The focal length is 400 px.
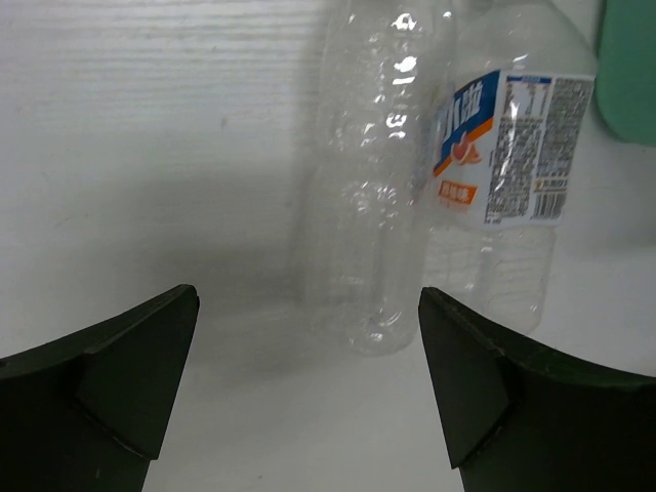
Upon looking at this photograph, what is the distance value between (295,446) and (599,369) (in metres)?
0.250

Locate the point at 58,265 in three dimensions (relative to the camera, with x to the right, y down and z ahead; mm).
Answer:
(-133, 8, 203)

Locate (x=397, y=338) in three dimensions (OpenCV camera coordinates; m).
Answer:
(0.053, 0.061, 0.276)

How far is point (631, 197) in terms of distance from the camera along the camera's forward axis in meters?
0.291

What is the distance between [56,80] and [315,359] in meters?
0.205

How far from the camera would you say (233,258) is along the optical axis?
226mm

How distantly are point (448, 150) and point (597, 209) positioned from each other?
0.158 metres

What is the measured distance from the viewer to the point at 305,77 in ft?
0.669

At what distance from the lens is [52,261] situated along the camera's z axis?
0.660ft

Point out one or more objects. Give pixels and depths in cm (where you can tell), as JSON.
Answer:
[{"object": "clear bottle", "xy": [367, 205]}, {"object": "labelled bottle", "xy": [513, 174], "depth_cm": 18.7}]

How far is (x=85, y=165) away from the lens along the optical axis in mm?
191

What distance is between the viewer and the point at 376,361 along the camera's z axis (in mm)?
278

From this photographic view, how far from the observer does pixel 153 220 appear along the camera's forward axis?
20.8cm

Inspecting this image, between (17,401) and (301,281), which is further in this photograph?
(301,281)

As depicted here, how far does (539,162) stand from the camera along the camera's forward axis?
18.9 cm

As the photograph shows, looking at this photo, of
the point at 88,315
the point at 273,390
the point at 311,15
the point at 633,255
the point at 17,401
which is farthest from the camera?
the point at 633,255

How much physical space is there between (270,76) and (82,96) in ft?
0.285

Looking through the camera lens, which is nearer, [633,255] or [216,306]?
[216,306]
